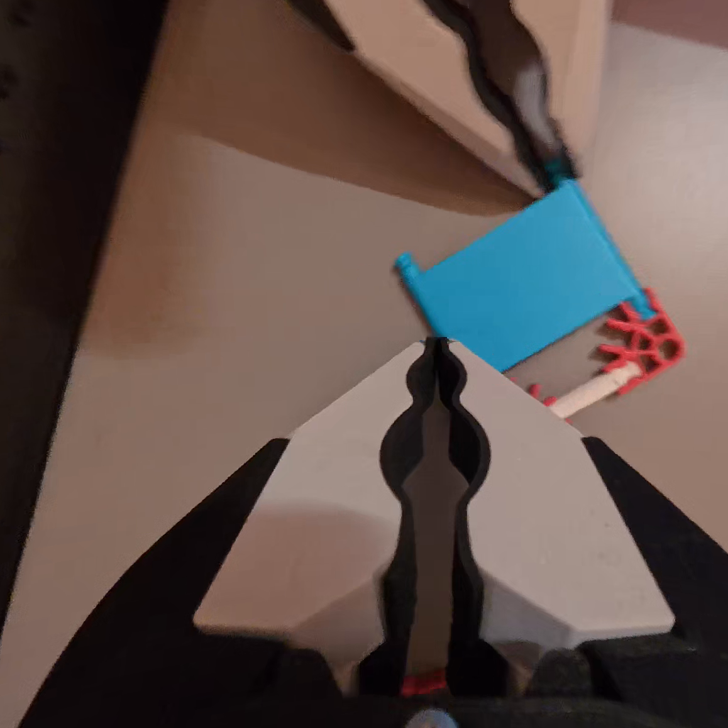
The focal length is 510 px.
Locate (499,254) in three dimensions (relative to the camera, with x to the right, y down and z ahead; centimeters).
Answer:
(4.2, -3.2, 15.0)

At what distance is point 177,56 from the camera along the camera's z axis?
0.609 ft

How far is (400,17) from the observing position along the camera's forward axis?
120mm

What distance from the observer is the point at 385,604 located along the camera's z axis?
0.226 feet

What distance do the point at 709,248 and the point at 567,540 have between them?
4.64 inches

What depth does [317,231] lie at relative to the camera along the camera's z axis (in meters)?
0.172

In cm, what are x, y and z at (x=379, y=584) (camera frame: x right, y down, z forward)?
(0.3, 3.0, 6.7)

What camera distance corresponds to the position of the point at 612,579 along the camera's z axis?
0.207 ft

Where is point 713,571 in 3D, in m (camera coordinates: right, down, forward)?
(0.049, 0.029, 0.062)

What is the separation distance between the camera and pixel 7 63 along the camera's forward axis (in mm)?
178

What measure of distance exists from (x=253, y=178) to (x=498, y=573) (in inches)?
5.98

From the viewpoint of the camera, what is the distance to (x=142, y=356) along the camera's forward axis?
18.6 centimetres

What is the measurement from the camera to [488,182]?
6.19 inches

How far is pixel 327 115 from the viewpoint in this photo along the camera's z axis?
0.564ft
